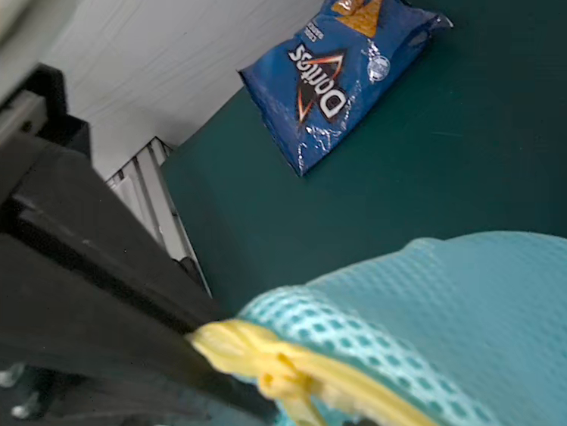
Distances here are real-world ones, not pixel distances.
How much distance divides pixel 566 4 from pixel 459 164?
0.19 m

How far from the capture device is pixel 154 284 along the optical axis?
12.0cm

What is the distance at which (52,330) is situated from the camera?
10.7cm

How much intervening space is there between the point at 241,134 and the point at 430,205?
0.880 ft

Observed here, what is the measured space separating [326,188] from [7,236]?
471 millimetres

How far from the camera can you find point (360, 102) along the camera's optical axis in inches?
22.23

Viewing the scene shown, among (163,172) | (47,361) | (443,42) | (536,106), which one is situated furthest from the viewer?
(163,172)

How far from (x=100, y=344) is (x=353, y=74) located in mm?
501

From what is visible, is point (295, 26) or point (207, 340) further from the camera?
point (295, 26)

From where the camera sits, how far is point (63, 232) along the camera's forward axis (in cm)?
11.6

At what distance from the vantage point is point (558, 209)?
452 mm

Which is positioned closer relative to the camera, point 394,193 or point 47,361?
point 47,361

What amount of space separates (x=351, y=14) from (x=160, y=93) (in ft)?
0.93

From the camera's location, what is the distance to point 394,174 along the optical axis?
0.54 meters

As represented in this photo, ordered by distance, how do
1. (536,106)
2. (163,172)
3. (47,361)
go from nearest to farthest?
(47,361) < (536,106) < (163,172)

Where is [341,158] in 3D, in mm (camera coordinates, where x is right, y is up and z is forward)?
(63, 59, 575)

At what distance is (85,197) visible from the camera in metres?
0.12

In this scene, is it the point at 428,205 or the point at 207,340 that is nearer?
the point at 207,340

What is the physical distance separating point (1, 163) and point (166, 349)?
0.06 m

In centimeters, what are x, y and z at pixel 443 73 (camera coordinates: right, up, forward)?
(17.1, 14.3, 55.7)

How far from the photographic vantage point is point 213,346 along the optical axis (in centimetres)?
12.0

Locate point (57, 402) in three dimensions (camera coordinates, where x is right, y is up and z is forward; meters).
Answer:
(-0.060, -0.046, 0.135)

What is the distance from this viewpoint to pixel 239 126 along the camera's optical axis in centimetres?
67.6
